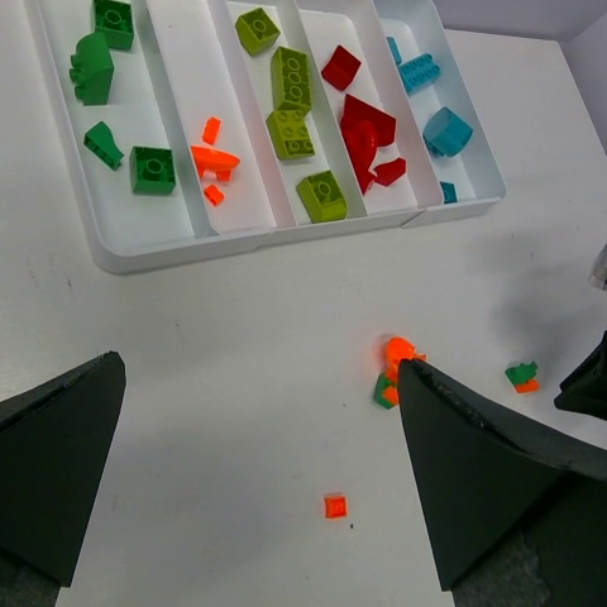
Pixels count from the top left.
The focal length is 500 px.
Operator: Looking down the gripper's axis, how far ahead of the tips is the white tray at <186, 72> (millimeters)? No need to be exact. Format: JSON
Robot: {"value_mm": 373}
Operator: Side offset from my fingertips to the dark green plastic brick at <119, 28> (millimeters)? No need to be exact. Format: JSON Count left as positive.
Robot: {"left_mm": 137}
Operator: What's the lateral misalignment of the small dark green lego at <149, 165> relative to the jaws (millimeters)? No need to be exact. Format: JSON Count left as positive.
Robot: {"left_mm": 103}
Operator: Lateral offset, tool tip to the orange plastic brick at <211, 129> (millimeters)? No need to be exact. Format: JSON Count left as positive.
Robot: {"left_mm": 59}
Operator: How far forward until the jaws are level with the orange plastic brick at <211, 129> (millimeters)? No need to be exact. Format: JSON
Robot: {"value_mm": 323}
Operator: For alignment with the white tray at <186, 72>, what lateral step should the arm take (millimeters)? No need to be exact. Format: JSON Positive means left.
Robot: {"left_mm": 85}
